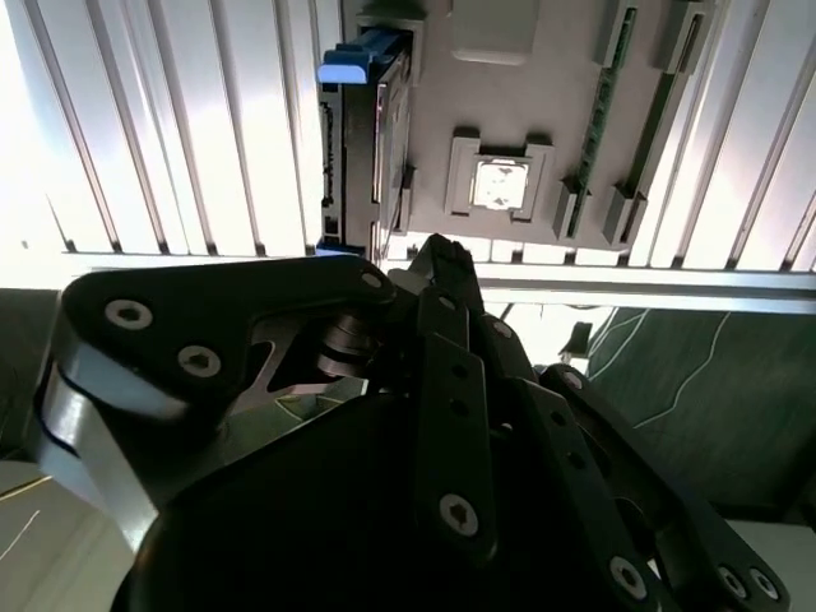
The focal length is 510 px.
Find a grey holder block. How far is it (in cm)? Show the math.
Pixel: (625, 216)
Endpoints: (615, 249), (629, 197)
Apparent size = sqrt((629 - 615)^2 + (249 - 197)^2) = 54 px
Actual size ≈ 3.6 cm
Depth = focal length * actual size / apparent size = 510 * 3.6 / 54 = 34.0 cm
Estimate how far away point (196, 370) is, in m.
0.073
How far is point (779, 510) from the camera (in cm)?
179.8
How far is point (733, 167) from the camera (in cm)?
33.8
